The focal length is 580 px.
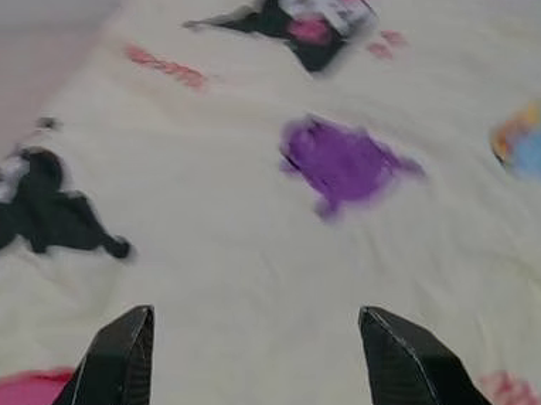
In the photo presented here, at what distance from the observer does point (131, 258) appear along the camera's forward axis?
1.313ft

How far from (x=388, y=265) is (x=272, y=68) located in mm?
294

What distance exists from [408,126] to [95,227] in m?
0.270

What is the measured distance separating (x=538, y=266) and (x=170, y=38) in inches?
19.42

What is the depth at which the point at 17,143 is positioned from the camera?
65.4 cm

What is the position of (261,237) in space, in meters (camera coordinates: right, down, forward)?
(-0.008, 0.026, 0.415)

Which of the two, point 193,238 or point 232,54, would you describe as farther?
point 232,54

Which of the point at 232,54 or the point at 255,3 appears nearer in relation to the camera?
the point at 232,54

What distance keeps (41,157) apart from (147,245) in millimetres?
155

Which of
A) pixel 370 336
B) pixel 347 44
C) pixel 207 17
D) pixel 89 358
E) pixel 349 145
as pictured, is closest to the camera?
pixel 89 358

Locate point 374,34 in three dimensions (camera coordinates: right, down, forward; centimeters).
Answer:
(10.7, -17.5, 63.1)

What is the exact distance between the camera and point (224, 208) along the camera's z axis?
0.441 m

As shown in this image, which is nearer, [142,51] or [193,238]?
[193,238]

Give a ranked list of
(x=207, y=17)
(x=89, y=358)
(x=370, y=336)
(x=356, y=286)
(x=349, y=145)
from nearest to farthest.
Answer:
(x=89, y=358) < (x=370, y=336) < (x=356, y=286) < (x=349, y=145) < (x=207, y=17)

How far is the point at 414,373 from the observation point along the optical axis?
8.8 centimetres

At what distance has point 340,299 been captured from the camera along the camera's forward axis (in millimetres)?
365

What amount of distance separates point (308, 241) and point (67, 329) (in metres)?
0.175

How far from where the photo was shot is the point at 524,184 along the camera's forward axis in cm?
42.8

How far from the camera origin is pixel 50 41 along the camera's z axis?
0.868m

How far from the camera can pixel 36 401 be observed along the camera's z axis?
310 mm

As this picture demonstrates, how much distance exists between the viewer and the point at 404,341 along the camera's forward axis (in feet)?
0.308

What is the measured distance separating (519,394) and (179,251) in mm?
228

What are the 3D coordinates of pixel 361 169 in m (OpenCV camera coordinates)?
(0.071, -0.025, 0.465)
